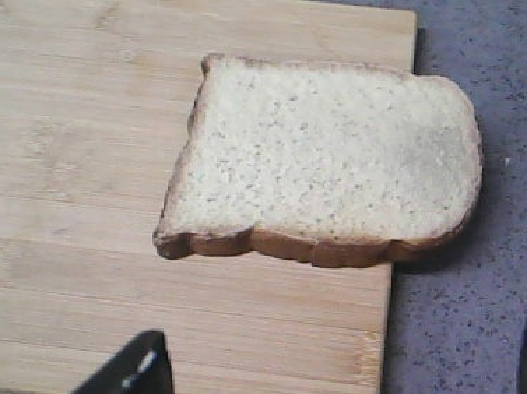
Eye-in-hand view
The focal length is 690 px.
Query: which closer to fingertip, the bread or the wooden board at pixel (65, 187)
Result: bread
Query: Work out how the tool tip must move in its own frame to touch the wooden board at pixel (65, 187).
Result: 13.3 cm left, 4.4 cm down and 20.4 cm forward
